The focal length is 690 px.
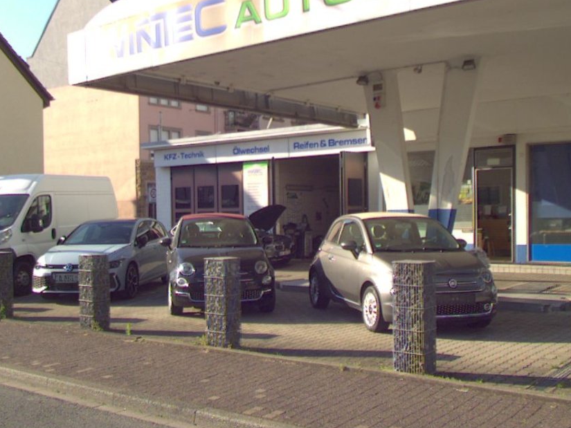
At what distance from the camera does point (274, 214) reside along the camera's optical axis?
66.3ft

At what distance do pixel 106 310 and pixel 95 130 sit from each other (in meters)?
35.4

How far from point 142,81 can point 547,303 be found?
24.6 ft

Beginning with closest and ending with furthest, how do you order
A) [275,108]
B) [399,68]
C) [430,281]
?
1. [430,281]
2. [399,68]
3. [275,108]

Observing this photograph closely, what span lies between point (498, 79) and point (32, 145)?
27040 mm

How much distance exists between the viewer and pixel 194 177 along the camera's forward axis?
2413 cm

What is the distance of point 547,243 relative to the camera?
661 inches

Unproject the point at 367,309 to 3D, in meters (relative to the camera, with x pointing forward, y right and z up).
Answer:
(9.00, 1.03, -1.20)

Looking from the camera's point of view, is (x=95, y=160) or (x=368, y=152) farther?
(x=95, y=160)

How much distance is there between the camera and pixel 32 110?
3461 cm

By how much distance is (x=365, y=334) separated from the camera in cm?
871

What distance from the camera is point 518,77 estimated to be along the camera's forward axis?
535 inches

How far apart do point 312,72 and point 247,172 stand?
33.6 ft

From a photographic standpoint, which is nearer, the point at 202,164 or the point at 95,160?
the point at 202,164

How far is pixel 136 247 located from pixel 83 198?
3.24 m

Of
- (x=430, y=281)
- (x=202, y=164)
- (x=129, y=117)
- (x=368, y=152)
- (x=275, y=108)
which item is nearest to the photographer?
(x=430, y=281)

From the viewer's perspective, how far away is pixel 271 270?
1025 cm

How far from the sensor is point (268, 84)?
44.0 ft

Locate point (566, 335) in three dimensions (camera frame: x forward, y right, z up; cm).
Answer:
(855, 334, -142)

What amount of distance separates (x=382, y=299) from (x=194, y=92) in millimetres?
6393

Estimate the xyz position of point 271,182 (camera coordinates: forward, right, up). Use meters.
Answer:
(22.25, -0.49, 0.98)

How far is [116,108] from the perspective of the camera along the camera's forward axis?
1635 inches

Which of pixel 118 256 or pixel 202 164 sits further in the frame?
pixel 202 164
